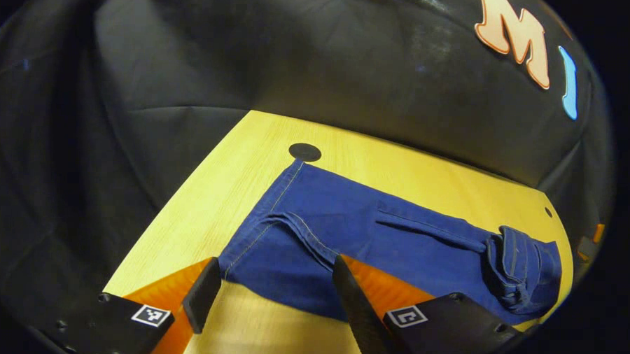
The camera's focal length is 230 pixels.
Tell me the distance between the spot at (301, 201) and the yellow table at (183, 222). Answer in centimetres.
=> Approximately 13.7 cm.
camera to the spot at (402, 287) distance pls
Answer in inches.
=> Approximately 4.0 in.
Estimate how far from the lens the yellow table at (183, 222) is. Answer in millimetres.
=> Approximately 200 mm.
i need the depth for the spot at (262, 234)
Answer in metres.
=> Approximately 0.212 m.
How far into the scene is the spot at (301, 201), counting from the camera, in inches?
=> Approximately 10.4 in.
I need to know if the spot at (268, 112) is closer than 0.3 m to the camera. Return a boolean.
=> False
